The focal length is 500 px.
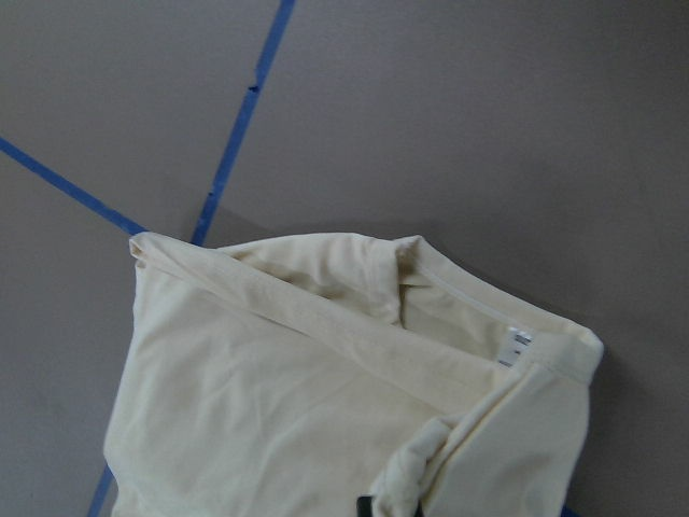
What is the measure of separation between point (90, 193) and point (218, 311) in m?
0.149

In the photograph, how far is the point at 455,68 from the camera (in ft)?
0.888

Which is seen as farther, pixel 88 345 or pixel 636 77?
pixel 88 345

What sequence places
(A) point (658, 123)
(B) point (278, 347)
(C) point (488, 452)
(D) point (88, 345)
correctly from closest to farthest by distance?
(C) point (488, 452), (A) point (658, 123), (B) point (278, 347), (D) point (88, 345)

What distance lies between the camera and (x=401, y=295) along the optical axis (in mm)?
282

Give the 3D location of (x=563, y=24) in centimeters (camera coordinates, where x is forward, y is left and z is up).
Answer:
(25.0, -11.0, 11.7)

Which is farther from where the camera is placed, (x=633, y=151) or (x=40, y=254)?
(x=40, y=254)

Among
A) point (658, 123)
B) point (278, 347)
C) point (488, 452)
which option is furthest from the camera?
point (278, 347)

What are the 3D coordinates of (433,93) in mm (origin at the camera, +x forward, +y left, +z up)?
(276, -48, 91)

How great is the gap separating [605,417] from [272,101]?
25.9cm

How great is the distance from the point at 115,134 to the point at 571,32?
30.5cm

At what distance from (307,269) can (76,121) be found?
0.750ft

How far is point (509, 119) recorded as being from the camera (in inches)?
10.34

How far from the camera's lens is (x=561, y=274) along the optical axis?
25.8 cm

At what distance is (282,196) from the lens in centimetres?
31.5

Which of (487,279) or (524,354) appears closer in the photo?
(524,354)

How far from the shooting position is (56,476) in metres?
0.415

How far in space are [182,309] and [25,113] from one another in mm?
226

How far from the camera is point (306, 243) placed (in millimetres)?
297

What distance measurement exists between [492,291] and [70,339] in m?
0.332

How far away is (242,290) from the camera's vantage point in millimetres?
309

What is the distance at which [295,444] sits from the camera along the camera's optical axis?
1.001ft

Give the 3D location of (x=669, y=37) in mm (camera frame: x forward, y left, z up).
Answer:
(234, -153, 104)
